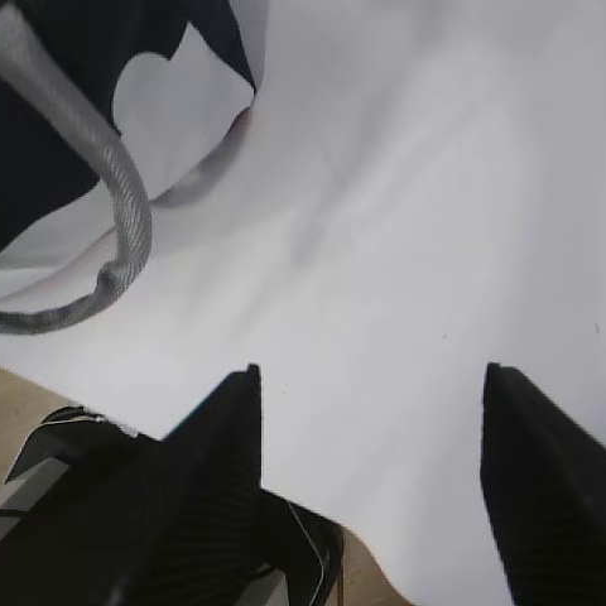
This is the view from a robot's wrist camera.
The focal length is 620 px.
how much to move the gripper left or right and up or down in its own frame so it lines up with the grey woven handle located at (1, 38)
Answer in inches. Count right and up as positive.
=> [-4.5, 2.4]
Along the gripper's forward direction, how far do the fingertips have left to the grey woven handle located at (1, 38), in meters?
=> 0.117
